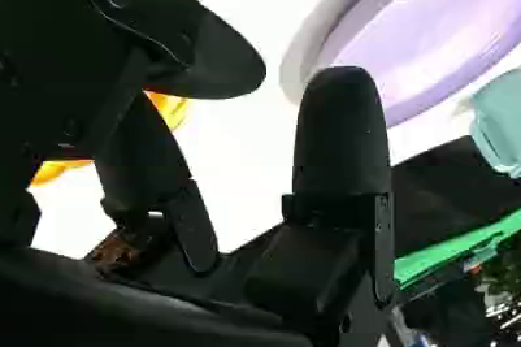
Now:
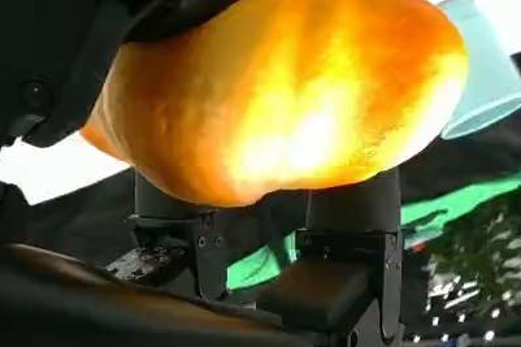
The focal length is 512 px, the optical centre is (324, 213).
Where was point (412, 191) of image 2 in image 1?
[472, 219]
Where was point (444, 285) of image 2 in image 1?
[498, 305]
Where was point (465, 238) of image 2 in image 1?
[514, 255]
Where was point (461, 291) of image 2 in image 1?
[516, 310]
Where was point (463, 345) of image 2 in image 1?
out of view
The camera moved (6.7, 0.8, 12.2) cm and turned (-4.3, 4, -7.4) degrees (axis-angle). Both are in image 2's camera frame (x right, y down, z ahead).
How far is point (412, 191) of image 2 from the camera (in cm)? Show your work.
Match in image 1: (472, 219)
Lens distortion: small
Without the rotation = (472, 219) rotated by (4.3, -4, 7.4) degrees = (435, 197)
Shift in x = 435 − 412 = 23 px
Pixels from centre = 435 − 324 = 111 px
Depth = (focal length × move right − pixels from centre × move ahead) / shift = (512 × 6.7 − 111 × 12.2) / 23 = (3430.4 − 1354.2) / 23 = 2076.2 / 23 = 90.3 cm
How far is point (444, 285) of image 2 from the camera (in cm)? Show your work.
Match in image 1: (498, 305)
Lens distortion: small
Without the rotation = (498, 305) rotated by (4.3, -4, 7.4) degrees = (447, 283)
Shift in x = 447 − 444 = 3 px, too small to triangulate
Estimated depth ≈ 408.4 cm
